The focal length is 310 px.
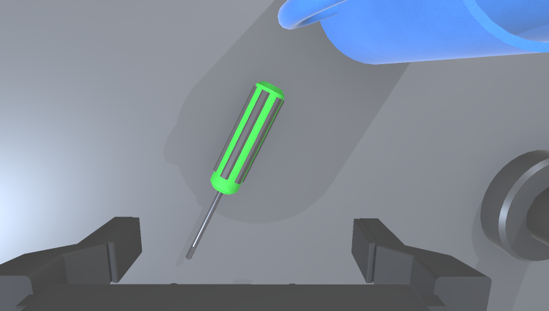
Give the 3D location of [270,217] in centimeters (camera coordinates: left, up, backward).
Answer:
(0.3, -4.4, -21.8)

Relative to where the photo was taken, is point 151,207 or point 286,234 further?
point 286,234

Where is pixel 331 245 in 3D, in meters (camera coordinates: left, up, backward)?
(-0.043, -0.069, -0.233)

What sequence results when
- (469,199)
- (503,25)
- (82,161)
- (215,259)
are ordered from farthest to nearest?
(469,199), (215,259), (82,161), (503,25)

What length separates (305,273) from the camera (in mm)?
235

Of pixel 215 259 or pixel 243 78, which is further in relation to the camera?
pixel 215 259

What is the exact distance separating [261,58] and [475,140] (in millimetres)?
172

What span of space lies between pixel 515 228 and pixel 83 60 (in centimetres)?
31.8

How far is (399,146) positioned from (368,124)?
0.031 metres

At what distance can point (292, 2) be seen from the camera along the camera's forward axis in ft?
0.375

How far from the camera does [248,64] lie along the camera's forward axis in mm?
190

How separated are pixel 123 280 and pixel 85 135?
103 mm

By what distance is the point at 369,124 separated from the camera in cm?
21.3

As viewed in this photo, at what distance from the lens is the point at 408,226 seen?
24.0 cm

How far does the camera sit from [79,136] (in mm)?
184

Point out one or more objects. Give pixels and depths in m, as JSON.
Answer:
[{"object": "screwdriver", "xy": [242, 146], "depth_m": 0.181}]

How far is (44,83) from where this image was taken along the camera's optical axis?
174mm

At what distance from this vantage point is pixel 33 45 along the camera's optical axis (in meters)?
0.168
